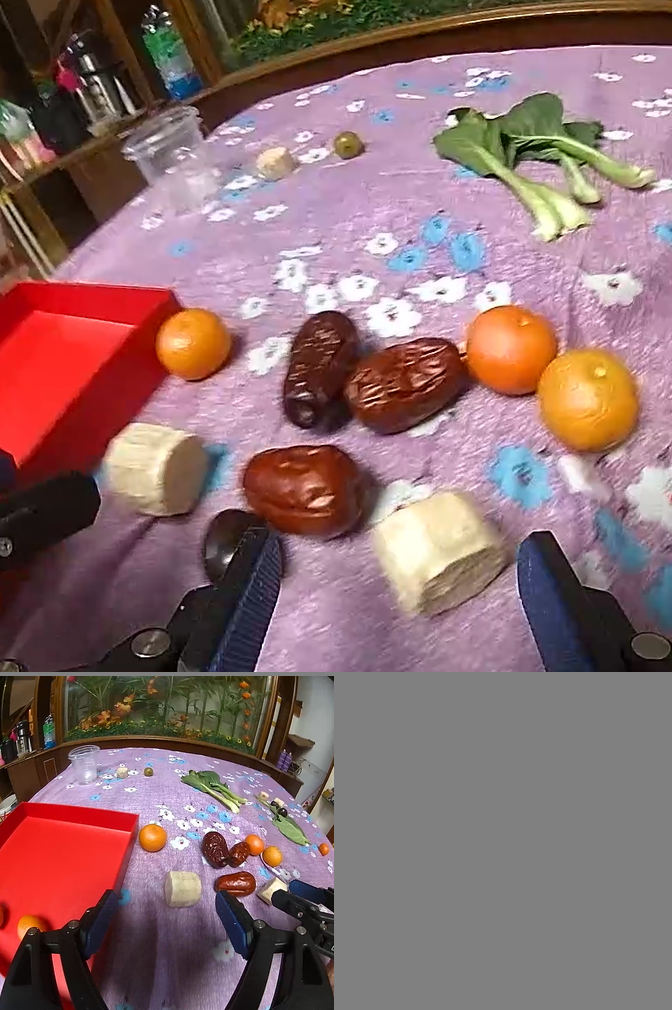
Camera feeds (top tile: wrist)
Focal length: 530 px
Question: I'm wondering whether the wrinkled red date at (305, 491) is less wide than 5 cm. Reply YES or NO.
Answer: YES.

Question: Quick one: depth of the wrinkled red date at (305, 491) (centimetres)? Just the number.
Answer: 15.9

